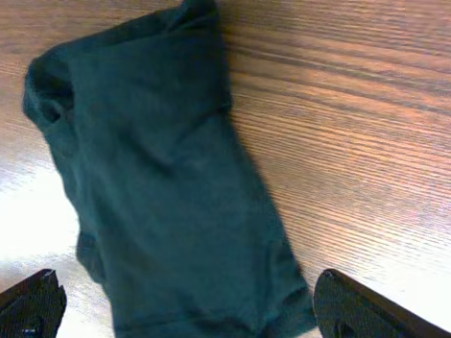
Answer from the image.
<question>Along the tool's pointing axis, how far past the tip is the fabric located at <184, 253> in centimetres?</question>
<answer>Around 10.1 centimeters</answer>
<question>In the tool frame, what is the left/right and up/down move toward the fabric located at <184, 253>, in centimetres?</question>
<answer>0.2 centimeters to the left, 6.9 centimeters down</answer>
